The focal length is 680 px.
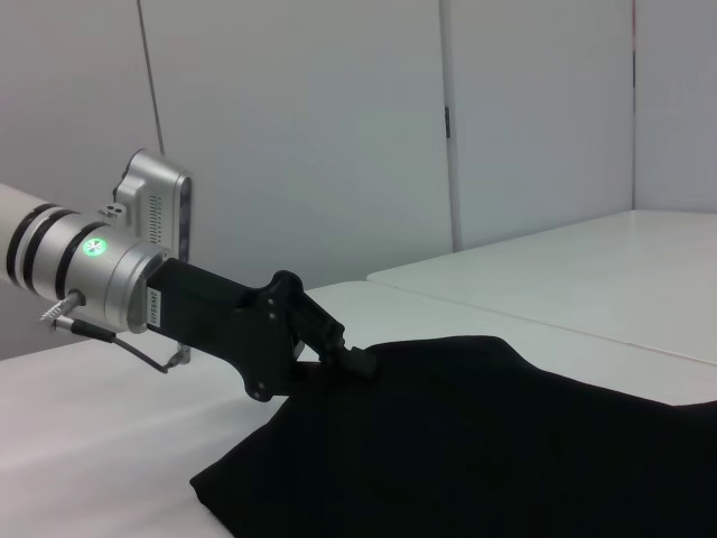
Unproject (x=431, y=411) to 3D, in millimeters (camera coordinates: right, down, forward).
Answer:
(45, 96, 463)

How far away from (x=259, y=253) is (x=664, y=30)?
2.456ft

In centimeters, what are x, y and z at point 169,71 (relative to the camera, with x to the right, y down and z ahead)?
(-24.0, -24.5, 83.9)

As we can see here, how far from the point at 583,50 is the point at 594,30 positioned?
0.126ft

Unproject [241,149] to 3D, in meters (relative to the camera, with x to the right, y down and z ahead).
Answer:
(-0.161, -0.158, 0.888)

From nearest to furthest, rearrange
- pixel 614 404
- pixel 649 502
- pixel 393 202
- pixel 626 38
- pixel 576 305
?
pixel 649 502 → pixel 614 404 → pixel 576 305 → pixel 393 202 → pixel 626 38

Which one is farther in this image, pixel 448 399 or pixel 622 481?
pixel 448 399

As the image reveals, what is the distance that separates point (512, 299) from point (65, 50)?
1.962ft

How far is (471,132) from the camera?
102.5cm

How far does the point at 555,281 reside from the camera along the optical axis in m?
0.80

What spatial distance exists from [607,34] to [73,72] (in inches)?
32.23

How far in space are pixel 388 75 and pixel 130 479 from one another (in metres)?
0.69

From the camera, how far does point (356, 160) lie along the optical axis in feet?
3.13

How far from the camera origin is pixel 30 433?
19.86 inches

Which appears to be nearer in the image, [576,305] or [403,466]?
[403,466]

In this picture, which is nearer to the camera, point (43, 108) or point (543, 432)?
point (543, 432)

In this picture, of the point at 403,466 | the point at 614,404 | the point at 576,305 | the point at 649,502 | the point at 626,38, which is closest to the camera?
the point at 649,502

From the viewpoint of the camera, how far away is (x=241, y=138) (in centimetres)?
88.7

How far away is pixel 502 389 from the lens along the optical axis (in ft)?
1.62

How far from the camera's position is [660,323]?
2.018 feet

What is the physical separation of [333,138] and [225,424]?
1.769 feet

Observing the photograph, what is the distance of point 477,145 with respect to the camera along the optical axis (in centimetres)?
103.5

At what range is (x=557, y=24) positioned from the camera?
1.07 m
